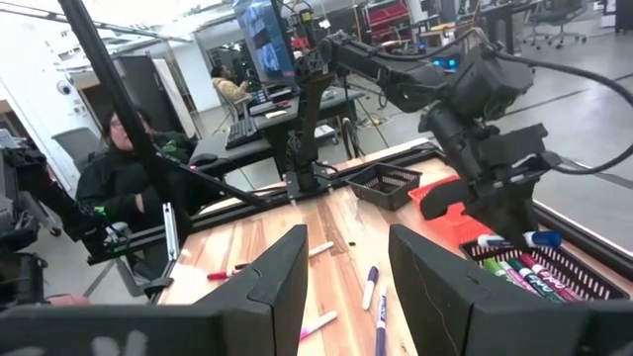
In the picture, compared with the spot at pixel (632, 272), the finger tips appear higher.
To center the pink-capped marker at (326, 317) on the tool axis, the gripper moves 0.1 in right and 12.1 in down.
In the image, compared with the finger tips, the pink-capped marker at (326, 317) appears lower.
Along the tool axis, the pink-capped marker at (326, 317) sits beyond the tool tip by 11.1 in.
